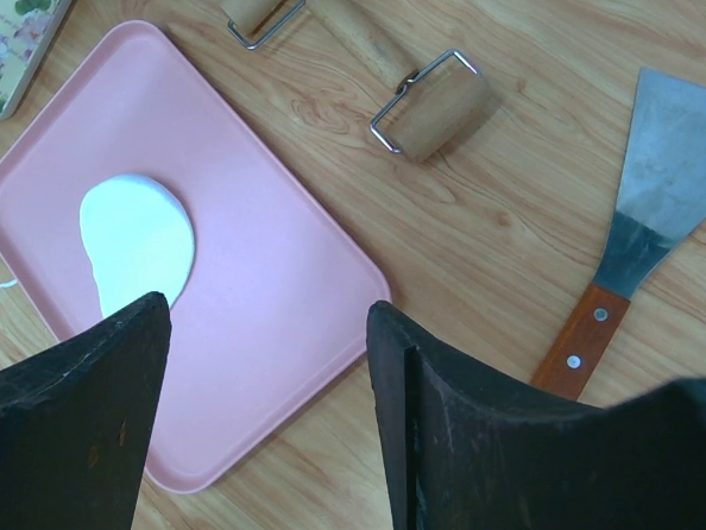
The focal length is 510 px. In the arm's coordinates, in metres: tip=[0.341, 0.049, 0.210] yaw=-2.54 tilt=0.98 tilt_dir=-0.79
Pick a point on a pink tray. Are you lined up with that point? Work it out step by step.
Pink tray: at (285, 285)
Spot straight below the gripper: (357, 298)
Offset right in the image ≈ -0.049 m
Offset up in the image ≈ 0.008 m
Image right, in the arm's axes = (cos(yaw), sin(yaw)) = (cos(-2.54), sin(-2.54)) = (-0.824, -0.566)
Image up, in the arm's axes = (-sin(yaw), cos(yaw)) = (0.566, -0.824)
Move = offset right * image right + offset up * image up = -0.049 * (-0.824, -0.566) + 0.008 * (0.566, -0.824) = (0.045, 0.021) m
New position = tip + move = (0.341, 0.049) + (0.045, 0.021) = (0.386, 0.070) m
Length of the move = sqrt(0.045^2 + 0.021^2) = 0.050 m
Lined up (within 0.02 m)? 0.050 >= 0.02, so no
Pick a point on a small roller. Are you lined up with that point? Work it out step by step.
Small roller: at (447, 105)
Spot straight below the gripper: (357, 298)
Offset right in the image ≈ 0.059 m
Offset up in the image ≈ 0.115 m
Image right, in the arm's axes = (cos(yaw), sin(yaw)) = (cos(-2.54), sin(-2.54)) = (-0.824, -0.566)
Image up, in the arm's axes = (-sin(yaw), cos(yaw)) = (0.566, -0.824)
Move = offset right * image right + offset up * image up = 0.059 * (-0.824, -0.566) + 0.115 * (0.566, -0.824) = (0.016, -0.128) m
New position = tip + move = (0.341, 0.049) + (0.016, -0.128) = (0.357, -0.079) m
Length of the move = sqrt(0.016^2 + (-0.128)^2) = 0.129 m
Lined up (within 0.02 m)? 0.129 >= 0.02, so no
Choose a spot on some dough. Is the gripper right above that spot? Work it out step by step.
Dough: at (134, 220)
Spot straight below the gripper: (357, 298)
Offset right in the image ≈ -0.162 m
Offset up in the image ≈ 0.057 m
Image right, in the arm's axes = (cos(yaw), sin(yaw)) = (cos(-2.54), sin(-2.54)) = (-0.824, -0.566)
Image up, in the arm's axes = (-sin(yaw), cos(yaw)) = (0.566, -0.824)
Move = offset right * image right + offset up * image up = -0.162 * (-0.824, -0.566) + 0.057 * (0.566, -0.824) = (0.166, 0.045) m
New position = tip + move = (0.341, 0.049) + (0.166, 0.045) = (0.507, 0.094) m
Length of the move = sqrt(0.166^2 + 0.045^2) = 0.172 m
Lined up (within 0.02 m)? 0.172 >= 0.02, so no
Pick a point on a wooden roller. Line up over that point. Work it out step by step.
Wooden roller: at (258, 6)
Spot straight below the gripper: (357, 298)
Offset right in the image ≈ -0.061 m
Offset up in the image ≈ 0.198 m
Image right, in the arm's axes = (cos(yaw), sin(yaw)) = (cos(-2.54), sin(-2.54)) = (-0.824, -0.566)
Image up, in the arm's axes = (-sin(yaw), cos(yaw)) = (0.566, -0.824)
Move = offset right * image right + offset up * image up = -0.061 * (-0.824, -0.566) + 0.198 * (0.566, -0.824) = (0.162, -0.129) m
New position = tip + move = (0.341, 0.049) + (0.162, -0.129) = (0.503, -0.080) m
Length of the move = sqrt(0.162^2 + (-0.129)^2) = 0.207 m
Lined up already (within 0.02 m)? 0.207 >= 0.02, so no
